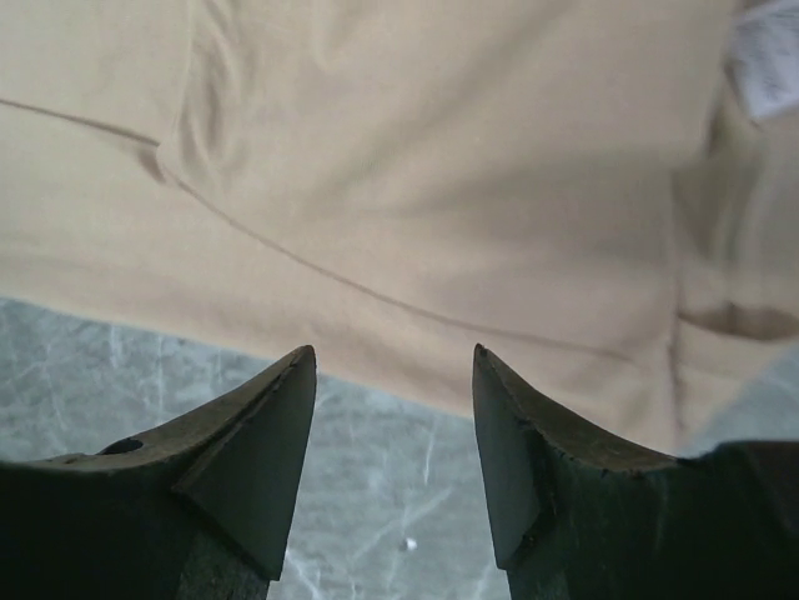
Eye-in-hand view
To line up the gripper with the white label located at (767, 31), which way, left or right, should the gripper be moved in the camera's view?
right
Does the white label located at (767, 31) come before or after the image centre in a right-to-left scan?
before
